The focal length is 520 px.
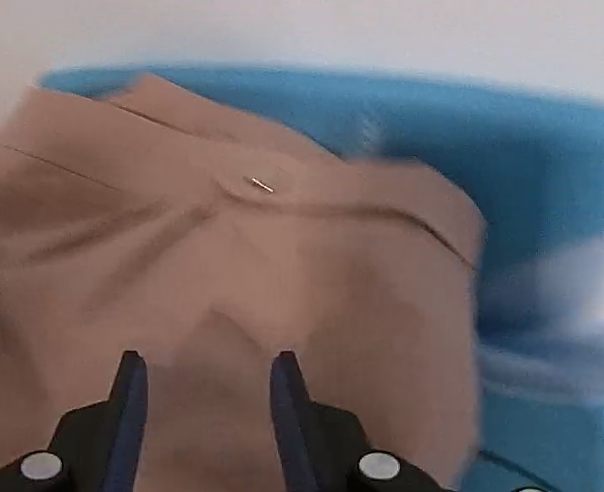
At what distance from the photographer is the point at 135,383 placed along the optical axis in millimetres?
101

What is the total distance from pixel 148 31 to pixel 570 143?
229 millimetres

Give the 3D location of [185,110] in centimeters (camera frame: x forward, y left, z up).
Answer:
(24.4, 5.5, 6.6)

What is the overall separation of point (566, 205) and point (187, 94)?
7.21 inches

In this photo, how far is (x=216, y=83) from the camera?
0.843ft

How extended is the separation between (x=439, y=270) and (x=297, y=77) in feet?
0.391

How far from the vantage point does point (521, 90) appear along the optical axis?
183mm

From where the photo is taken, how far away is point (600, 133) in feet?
0.536

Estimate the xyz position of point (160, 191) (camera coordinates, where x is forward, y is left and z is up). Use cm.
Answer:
(20.3, 5.6, 2.2)

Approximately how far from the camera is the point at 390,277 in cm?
14.8

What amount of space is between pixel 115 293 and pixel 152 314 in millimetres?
17

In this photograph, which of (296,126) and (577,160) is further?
(296,126)

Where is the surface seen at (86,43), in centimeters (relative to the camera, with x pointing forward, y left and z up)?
(31.4, 14.0, 13.8)

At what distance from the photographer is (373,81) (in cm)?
20.9

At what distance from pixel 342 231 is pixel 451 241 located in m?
0.035

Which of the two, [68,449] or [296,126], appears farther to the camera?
[296,126]

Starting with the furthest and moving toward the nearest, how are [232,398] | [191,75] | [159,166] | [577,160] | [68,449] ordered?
[191,75]
[159,166]
[577,160]
[232,398]
[68,449]

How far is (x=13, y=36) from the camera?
35.7cm

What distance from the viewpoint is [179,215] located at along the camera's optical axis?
0.628ft

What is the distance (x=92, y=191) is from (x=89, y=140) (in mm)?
30

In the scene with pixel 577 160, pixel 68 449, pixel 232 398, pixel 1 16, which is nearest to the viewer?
pixel 68 449

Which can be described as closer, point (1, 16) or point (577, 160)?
point (577, 160)

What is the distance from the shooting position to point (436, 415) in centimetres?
12.3
